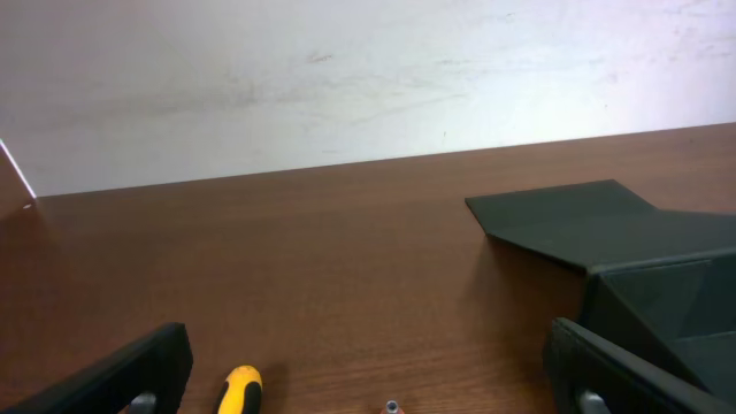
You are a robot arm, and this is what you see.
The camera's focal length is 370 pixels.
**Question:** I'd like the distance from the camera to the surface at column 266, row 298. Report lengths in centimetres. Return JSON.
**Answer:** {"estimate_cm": 36.2}

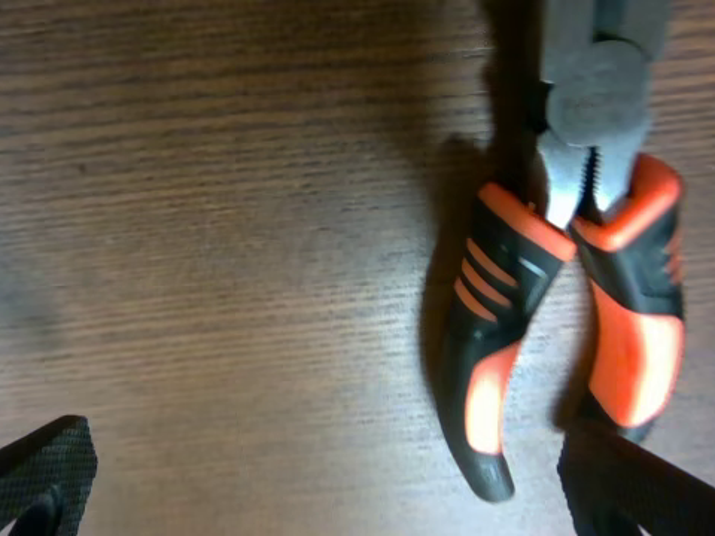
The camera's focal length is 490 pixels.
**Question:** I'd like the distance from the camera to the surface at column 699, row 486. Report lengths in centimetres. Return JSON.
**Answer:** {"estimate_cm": 7.0}

